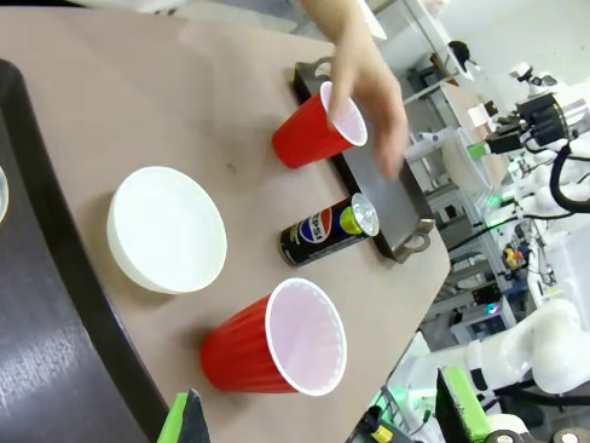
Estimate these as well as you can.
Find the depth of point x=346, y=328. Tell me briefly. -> Along the camera's viewing axis, point x=346, y=328 is 57.0 cm out.
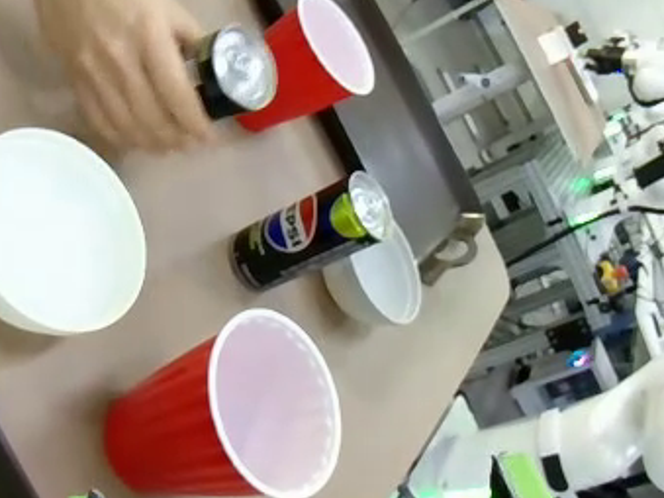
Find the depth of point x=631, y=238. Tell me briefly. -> Along the camera's viewing axis, point x=631, y=238 is 253.6 cm out.
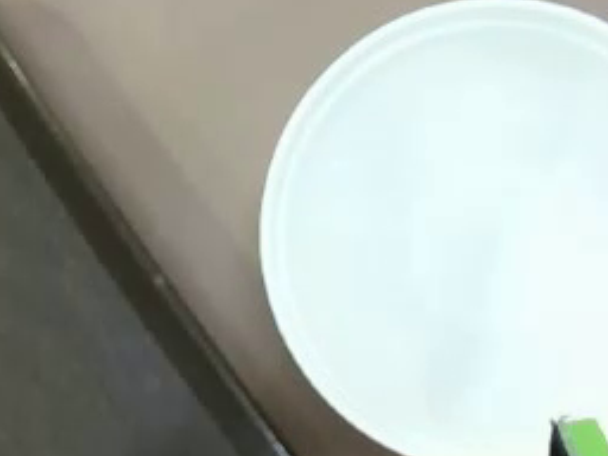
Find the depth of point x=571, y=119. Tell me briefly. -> Along the camera's viewing axis, point x=571, y=119 is 19.4 cm out.
